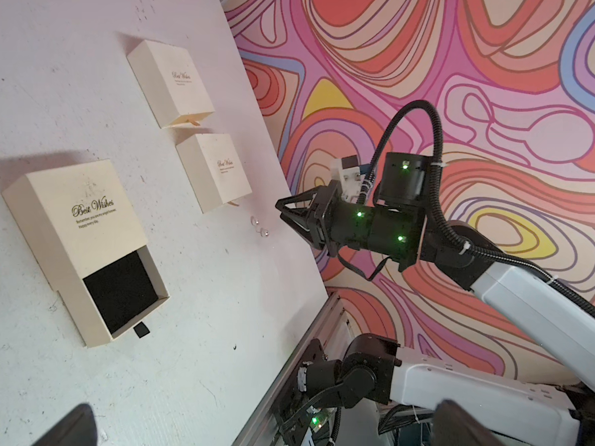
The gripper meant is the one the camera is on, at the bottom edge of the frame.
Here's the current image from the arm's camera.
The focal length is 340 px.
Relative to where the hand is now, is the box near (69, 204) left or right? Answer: Left
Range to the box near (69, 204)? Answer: 255 mm
